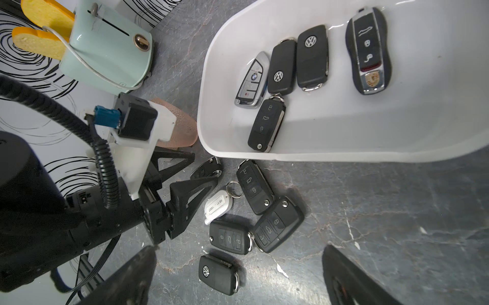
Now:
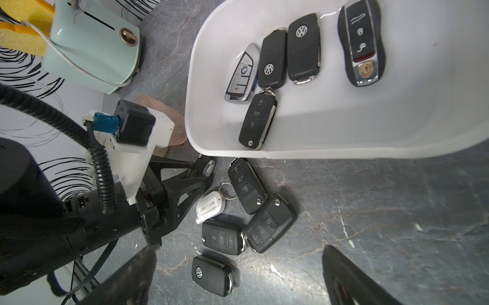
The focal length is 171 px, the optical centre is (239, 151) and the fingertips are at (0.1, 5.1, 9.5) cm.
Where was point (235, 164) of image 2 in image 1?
[244, 166]
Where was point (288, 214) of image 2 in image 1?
[296, 215]
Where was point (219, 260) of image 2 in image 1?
[226, 260]
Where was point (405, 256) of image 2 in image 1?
[409, 258]
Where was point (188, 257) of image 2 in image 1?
[194, 257]
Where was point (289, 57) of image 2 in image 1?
[299, 65]
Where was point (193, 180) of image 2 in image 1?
[200, 180]
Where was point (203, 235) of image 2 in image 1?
[210, 234]
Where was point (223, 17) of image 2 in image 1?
[237, 26]
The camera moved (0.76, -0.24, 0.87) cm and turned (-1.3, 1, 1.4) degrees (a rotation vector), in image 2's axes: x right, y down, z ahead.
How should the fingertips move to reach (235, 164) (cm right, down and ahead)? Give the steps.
In image 1: (244, 166)
Lens distortion: small
Corrected for the turn = (244, 166) rotated by (1.3, -1, -1.4) degrees = (241, 162)
Parallax in x = 241 - 235 = 6 px, too small to triangulate
Depth by eye ≈ 22.2 cm
Right of the camera ≈ -0.5 cm
Down from the camera ≈ 1.5 cm
From the fingertips = (right, down, depth) - fingertips = (-0.5, 1.5, 22.2) - (0.1, 5.1, 9.5) = (-0.6, -3.6, 12.7) cm
Between the fingers? no
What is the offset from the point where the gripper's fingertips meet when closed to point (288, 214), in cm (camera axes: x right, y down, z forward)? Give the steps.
In image 1: (296, 215)
Lens distortion: small
Corrected for the turn = (296, 215) rotated by (1.3, -1, -1.4) degrees = (294, 209)
Parallax in x = 294 - 288 = 6 px, too small to triangulate
Depth by eye ≈ 17.3 cm
Right of the camera ≈ 5.0 cm
Down from the camera ≈ 5.9 cm
From the fingertips = (right, down, depth) - fingertips = (5.0, 5.9, 17.3) - (0.1, 5.1, 9.5) = (4.9, 0.8, 7.8) cm
Between the fingers? no
